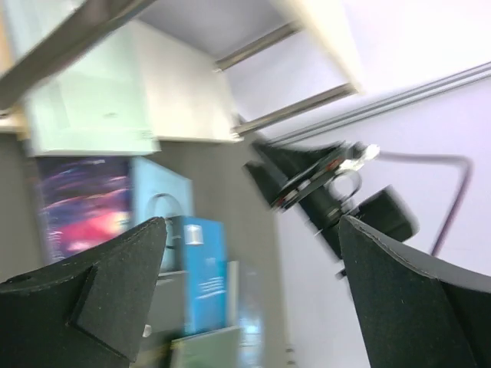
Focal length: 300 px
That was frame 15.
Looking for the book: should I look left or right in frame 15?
Left.
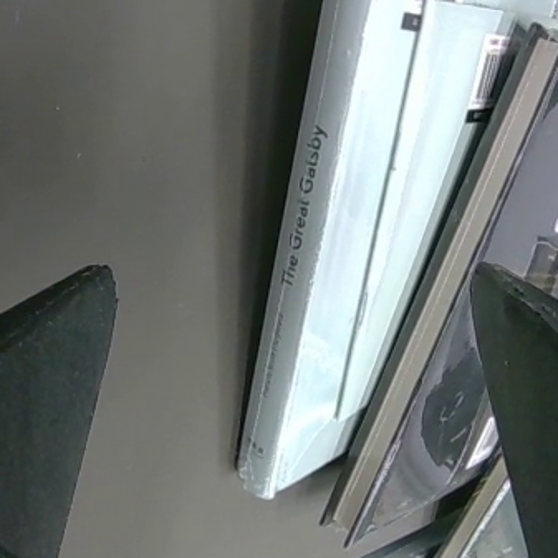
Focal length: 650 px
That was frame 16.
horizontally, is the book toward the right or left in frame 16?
Right.
